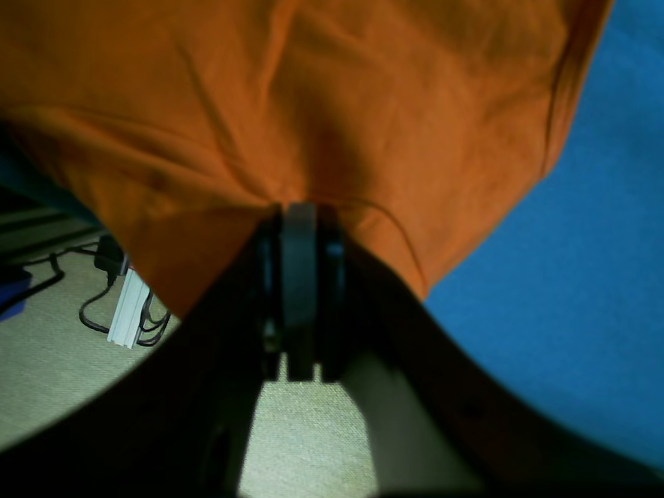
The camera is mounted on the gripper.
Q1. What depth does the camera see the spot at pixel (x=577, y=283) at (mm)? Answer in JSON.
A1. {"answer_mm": 196}

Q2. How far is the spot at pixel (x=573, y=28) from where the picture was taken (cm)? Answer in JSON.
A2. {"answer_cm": 17}

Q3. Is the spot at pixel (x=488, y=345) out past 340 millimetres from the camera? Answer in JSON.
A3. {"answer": false}

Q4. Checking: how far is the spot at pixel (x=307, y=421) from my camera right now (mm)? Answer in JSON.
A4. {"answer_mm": 1051}

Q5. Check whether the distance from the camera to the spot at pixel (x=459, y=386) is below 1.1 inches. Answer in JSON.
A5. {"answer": false}

